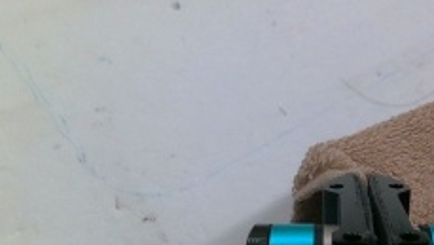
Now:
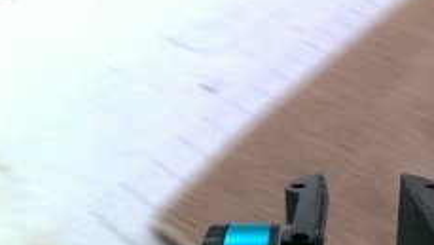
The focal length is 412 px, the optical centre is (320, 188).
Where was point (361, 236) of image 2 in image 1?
out of view
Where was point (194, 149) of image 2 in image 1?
hidden
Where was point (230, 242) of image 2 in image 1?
on the gripper
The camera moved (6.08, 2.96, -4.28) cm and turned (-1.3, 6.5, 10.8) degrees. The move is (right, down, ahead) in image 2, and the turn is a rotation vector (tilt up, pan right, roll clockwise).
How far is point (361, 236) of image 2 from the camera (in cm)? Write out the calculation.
Same point in image 1: out of view, so can't triangulate
Depth ≈ 20.2 cm
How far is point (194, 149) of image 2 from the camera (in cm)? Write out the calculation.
Same point in image 1: hidden, so can't triangulate
Depth ≈ 22.5 cm
